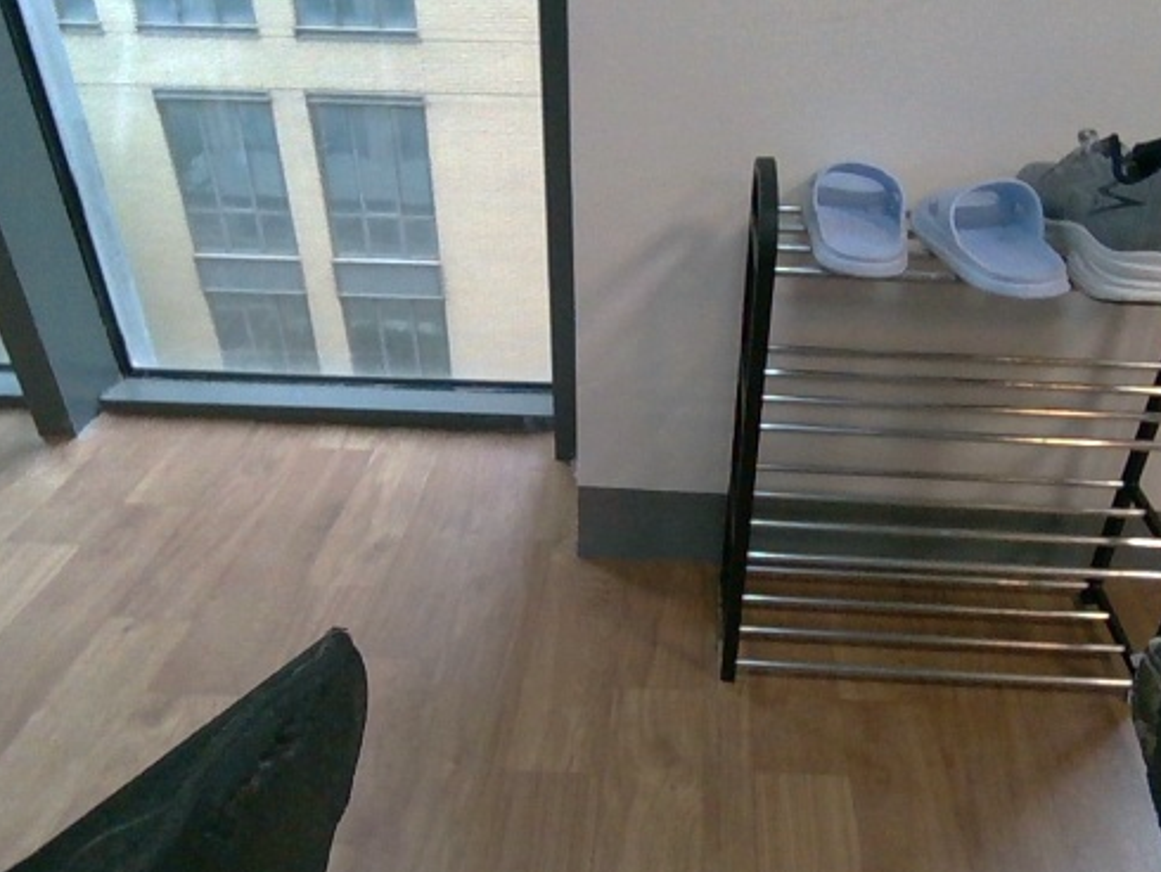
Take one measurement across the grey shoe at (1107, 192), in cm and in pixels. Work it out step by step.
Actual span ≈ 14.7 cm
Edges: (1098, 296), (1113, 136)
Span in pixels = √((1113 - 1098)² + (296 - 136)²) = 161 px
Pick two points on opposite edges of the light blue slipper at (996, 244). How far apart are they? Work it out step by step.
Actual span ≈ 9.1 cm
Edges: (948, 263), (1043, 226)
Span in pixels = √((1043 - 948)² + (263 - 226)²) = 102 px
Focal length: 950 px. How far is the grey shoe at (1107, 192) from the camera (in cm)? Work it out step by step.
Depth = focal length × actual span / span in pixels = 950 × 14.7 / 161 = 86.7 cm
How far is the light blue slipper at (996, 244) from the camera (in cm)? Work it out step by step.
Depth = focal length × actual span / span in pixels = 950 × 9.1 / 102 = 84.8 cm
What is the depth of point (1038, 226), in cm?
83.7
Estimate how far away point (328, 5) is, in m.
1.339
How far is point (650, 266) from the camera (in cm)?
103.0
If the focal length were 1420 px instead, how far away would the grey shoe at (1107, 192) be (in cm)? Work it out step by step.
Depth = focal length × actual span / span in pixels = 1420 × 14.7 / 161 = 129.7 cm
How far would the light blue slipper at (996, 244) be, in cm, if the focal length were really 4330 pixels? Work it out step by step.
Depth = focal length × actual span / span in pixels = 4330 × 9.1 / 102 = 386.3 cm
